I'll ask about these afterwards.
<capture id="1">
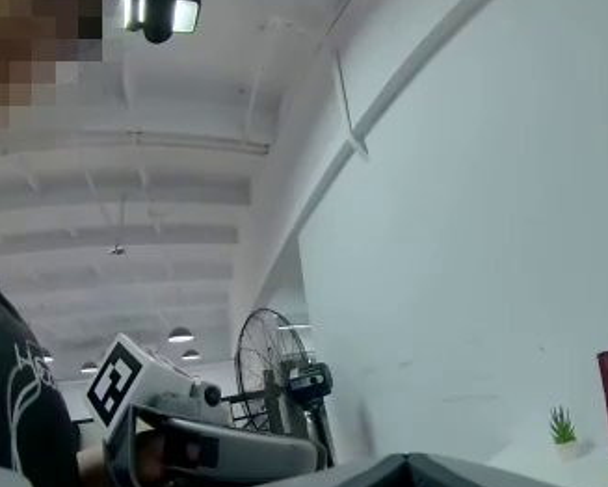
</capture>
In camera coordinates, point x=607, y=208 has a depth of 1.1 feet.
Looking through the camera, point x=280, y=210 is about 7.6 feet away.
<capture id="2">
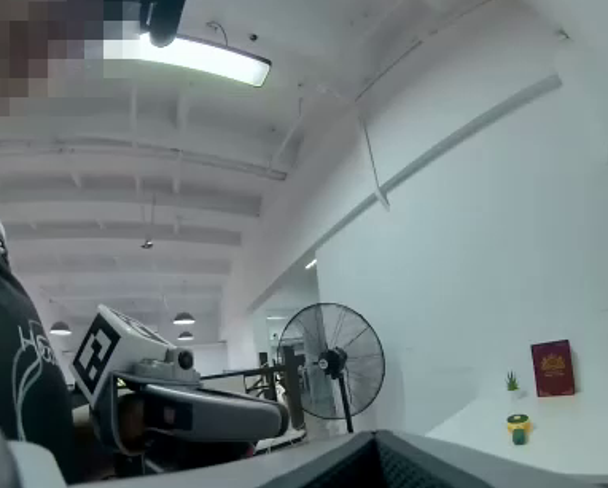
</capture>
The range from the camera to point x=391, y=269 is 4.7 feet.
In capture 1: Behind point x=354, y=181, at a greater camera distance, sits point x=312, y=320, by 1.3 feet.
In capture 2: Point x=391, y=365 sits 4.2 feet from the camera.
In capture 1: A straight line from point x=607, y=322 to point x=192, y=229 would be 14.5 feet long.
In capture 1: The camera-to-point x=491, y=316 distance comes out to 1.9 feet.
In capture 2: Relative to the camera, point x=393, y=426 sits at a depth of 3.8 feet.
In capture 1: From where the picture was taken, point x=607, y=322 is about 1.0 feet away.
